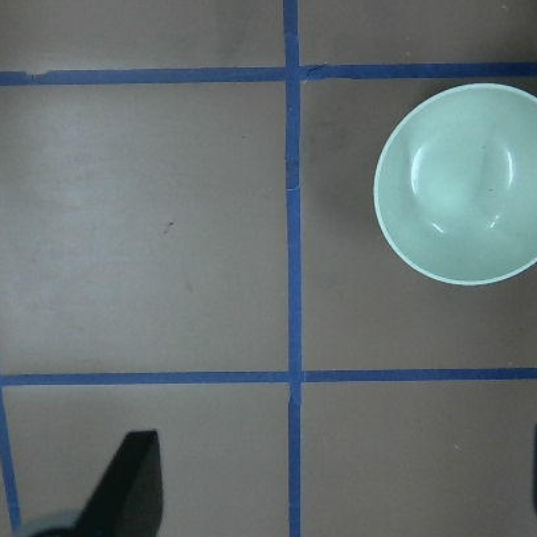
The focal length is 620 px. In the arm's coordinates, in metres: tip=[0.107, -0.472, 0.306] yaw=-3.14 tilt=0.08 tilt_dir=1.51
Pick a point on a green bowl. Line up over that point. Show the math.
Green bowl: pixel (478, 173)
Spot straight below the gripper: (316, 219)
Gap right in the image ≈ 0.119 m
Gap up in the image ≈ 0.034 m
Image right, in the arm's axes = (cos(yaw), sin(yaw)) = (cos(-3.14), sin(-3.14)) = (-1.000, -0.002)
Image up, in the arm's axes = (-sin(yaw), cos(yaw)) = (0.002, -1.000)
Move = gap right × image right + gap up × image up = 0.119 × (-1.000, -0.002) + 0.034 × (0.002, -1.000) = (-0.119, -0.034) m
Target = tip + move = (0.107, -0.472) + (-0.119, -0.034) = (-0.012, -0.506) m
Distance to move = √((-0.119)² + (-0.034)²) = 0.124 m
Already lined up (within 0.02 m)? 0.124 ≥ 0.02, so no
